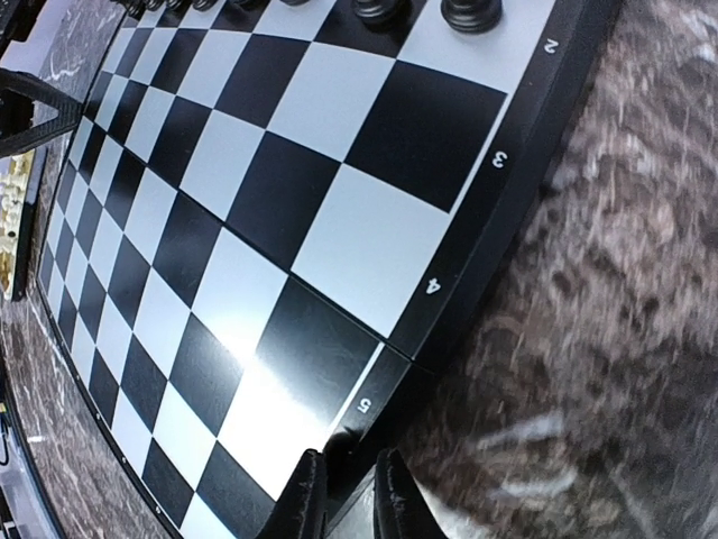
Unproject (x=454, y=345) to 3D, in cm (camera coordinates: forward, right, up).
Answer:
(9.5, 2.7, -1.9)

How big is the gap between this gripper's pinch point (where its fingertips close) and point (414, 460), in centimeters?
1.9

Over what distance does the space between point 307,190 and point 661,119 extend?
9.9 cm

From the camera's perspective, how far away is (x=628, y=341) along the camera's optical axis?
0.074 m

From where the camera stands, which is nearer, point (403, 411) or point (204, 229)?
point (403, 411)

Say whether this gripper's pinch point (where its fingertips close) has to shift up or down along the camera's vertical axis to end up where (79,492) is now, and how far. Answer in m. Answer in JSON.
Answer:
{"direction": "down", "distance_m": 0.134}

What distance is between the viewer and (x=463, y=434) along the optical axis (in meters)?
0.093

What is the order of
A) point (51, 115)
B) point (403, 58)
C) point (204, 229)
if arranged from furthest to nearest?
1. point (51, 115)
2. point (204, 229)
3. point (403, 58)

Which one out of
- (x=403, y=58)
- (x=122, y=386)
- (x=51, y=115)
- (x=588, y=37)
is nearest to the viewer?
(x=588, y=37)

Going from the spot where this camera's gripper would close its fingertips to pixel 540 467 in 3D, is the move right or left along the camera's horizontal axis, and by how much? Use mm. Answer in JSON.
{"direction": "right", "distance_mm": 49}

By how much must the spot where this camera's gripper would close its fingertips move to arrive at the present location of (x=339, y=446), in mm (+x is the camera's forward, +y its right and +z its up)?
(3, -3, 5)

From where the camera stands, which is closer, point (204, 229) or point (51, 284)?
point (204, 229)

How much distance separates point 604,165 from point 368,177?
61 mm

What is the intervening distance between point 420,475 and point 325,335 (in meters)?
0.049

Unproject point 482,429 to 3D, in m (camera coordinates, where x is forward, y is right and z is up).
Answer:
(0.090, 0.035, -0.041)

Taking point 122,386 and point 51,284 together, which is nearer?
point 122,386

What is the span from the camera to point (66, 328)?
0.205 metres

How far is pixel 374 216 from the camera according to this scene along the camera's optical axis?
97mm

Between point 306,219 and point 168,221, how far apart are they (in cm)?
7.0

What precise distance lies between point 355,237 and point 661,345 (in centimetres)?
8.3

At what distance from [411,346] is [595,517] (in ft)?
0.229

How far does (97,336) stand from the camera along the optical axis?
0.574 feet

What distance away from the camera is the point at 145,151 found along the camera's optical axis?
159mm

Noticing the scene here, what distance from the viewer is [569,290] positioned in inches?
3.23

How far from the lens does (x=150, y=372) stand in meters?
0.143

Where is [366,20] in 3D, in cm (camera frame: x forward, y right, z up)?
(10.2, 0.5, 7.7)

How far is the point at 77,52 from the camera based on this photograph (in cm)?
29.5
